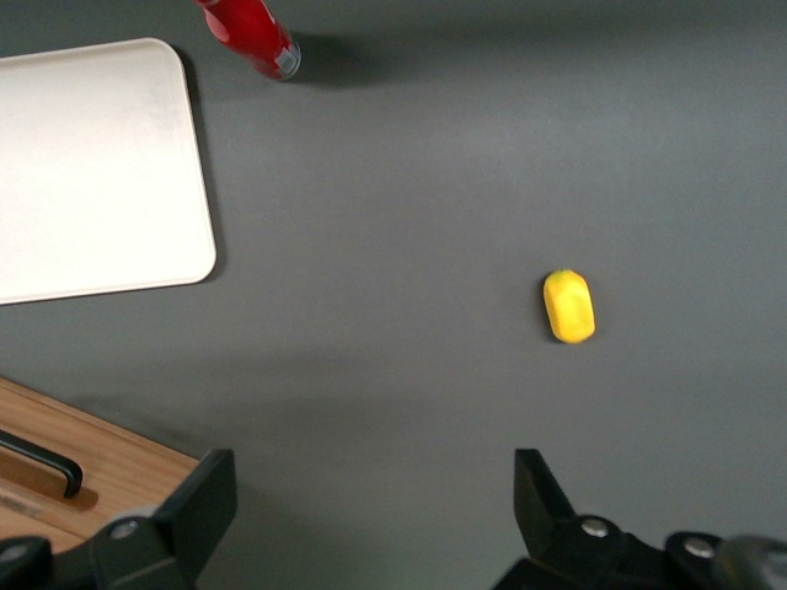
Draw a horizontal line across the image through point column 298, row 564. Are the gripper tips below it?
no

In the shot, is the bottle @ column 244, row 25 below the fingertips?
no

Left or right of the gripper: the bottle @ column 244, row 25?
left

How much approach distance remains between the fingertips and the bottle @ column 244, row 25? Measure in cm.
26.0 centimeters

